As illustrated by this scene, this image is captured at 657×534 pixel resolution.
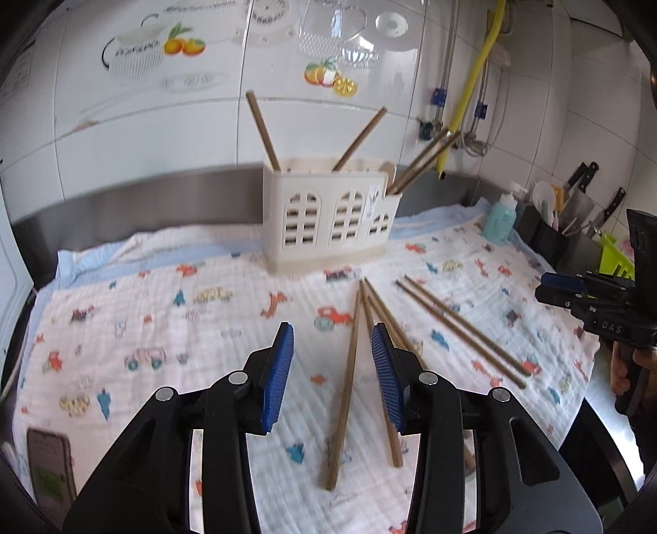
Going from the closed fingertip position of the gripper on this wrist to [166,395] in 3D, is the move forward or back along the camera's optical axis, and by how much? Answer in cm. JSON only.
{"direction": "back", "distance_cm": 6.8}

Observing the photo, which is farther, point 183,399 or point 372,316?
point 372,316

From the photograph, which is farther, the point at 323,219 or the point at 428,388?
the point at 323,219

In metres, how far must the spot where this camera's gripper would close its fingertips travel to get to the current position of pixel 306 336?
0.138

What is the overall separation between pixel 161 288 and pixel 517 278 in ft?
2.010

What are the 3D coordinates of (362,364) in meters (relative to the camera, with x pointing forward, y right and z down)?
(0.239, 0.031, 0.099)

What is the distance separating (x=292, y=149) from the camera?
1.279ft

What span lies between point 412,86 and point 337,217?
1.135 feet

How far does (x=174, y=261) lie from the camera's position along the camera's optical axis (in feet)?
1.043

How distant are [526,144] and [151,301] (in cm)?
84.6

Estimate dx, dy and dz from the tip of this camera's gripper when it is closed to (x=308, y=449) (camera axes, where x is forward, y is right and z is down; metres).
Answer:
(0.034, -0.019, 0.113)

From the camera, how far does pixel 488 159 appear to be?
585mm

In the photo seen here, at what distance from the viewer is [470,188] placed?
617mm

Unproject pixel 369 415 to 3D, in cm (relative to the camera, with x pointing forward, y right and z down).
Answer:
(19.6, 3.4, 13.3)

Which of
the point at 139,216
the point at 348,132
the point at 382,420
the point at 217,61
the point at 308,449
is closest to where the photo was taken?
the point at 308,449

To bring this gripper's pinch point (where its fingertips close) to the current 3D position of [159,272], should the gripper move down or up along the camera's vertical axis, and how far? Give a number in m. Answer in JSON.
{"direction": "up", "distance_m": 0.025}

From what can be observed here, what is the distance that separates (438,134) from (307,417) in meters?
0.529

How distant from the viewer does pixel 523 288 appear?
381mm

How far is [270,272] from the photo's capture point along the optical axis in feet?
1.097

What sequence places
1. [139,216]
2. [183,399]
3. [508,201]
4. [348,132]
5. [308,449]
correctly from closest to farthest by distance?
[183,399] → [308,449] → [139,216] → [348,132] → [508,201]

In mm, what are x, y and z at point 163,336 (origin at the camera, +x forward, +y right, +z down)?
(222, -181, 76)

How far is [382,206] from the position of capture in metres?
0.338

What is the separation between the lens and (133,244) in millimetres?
298

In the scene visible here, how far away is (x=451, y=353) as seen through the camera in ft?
0.846

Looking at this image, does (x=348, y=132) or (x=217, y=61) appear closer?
(x=217, y=61)

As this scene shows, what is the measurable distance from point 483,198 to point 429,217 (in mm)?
211

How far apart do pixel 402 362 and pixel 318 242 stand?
0.819 feet
